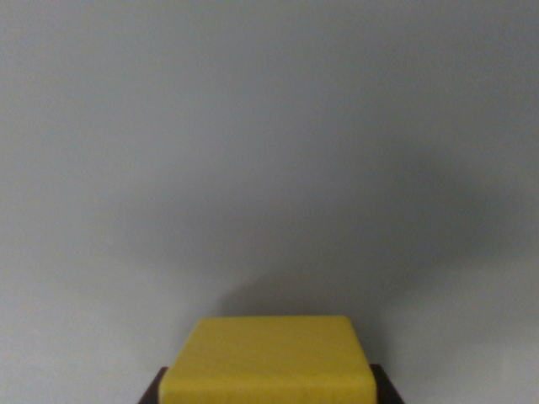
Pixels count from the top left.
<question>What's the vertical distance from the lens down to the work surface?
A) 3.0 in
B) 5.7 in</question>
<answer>B)</answer>
